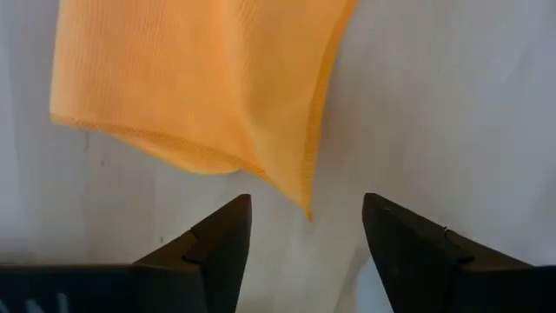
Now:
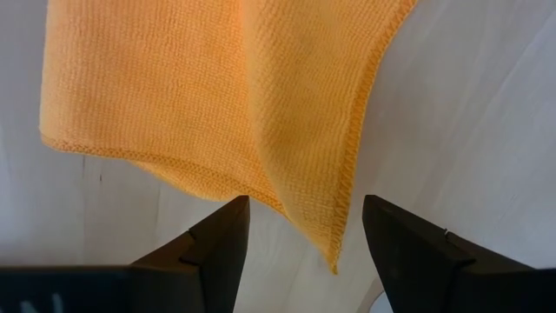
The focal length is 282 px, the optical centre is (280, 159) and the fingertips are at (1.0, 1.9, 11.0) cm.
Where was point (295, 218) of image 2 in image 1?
[274, 173]
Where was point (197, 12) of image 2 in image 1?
[185, 6]
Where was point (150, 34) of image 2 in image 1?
[146, 26]
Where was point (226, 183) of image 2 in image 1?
[215, 156]
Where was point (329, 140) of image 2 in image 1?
[299, 105]
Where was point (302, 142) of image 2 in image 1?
[277, 109]
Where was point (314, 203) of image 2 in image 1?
[289, 159]
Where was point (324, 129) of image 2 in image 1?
[295, 96]
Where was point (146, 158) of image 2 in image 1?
[143, 134]
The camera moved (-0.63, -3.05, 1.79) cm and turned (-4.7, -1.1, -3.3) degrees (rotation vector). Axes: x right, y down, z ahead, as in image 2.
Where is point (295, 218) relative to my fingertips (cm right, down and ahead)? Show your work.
Same point in image 1: (274, 173)
Lens distortion: small
Without the rotation = (274, 173) rotated by (4.7, 1.1, 3.3) degrees = (279, 150)
Shift in y = 150 − 218 = -68 px
Pixels from centre = 150 − 159 = -9 px
Depth = (focal length × move down − pixels from centre × move ahead) ÷ shift = (282 × (-3.05) − (-9) × 1.79) ÷ (-68) = (-860.1 − (-16.11)) ÷ (-68) = -843.99 ÷ (-68) = 12.4 cm
Right of the camera = (x − centre x) × depth ÷ focal length = (295 − 280) × 12.4 ÷ 282 = 0.7 cm
Down from the camera = (y − centre y) × depth ÷ focal length = (218 − 159) × 12.4 ÷ 282 = 2.6 cm
From the fingertips = (right, down, depth) − fingertips = (0.7, 2.6, 12.4) − (1.0, 1.9, 11.0) = (-0.3, 0.7, 1.4) cm
Between the fingers? maybe
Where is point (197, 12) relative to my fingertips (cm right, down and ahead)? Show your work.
Same point in image 1: (185, 6)
Lens distortion: small
Without the rotation = (185, 6) rotated by (4.7, 1.1, 3.3) degrees = (196, -30)
Shift in y = -30 − 12 = -42 px
Pixels from centre = -30 − 159 = -189 px
Depth = (focal length × move down − pixels from centre × move ahead) ÷ shift = (282 × (-3.05) − (-189) × 1.79) ÷ (-42) = (-860.1 − (-338.31)) ÷ (-42) = -521.79 ÷ (-42) = 12.4 cm
Right of the camera = (x − centre x) × depth ÷ focal length = (197 − 280) × 12.4 ÷ 282 = -3.6 cm
Down from the camera = (y − centre y) × depth ÷ focal length = (12 − 159) × 12.4 ÷ 282 = -6.5 cm
From the fingertips = (right, down, depth) − fingertips = (-3.6, -6.5, 12.4) − (1.0, 1.9, 11.0) = (-4.6, -8.4, 1.4) cm
Between the fingers? no
